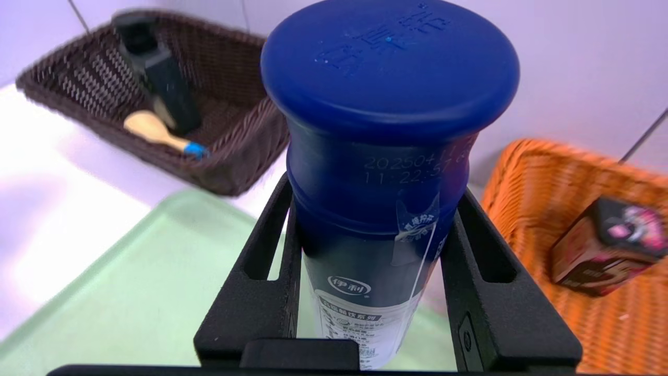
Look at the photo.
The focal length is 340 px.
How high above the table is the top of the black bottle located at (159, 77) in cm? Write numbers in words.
Fifteen centimetres.

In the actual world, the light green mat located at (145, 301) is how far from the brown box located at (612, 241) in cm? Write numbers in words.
Thirty-eight centimetres.

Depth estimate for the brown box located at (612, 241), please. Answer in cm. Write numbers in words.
Twenty-three centimetres.

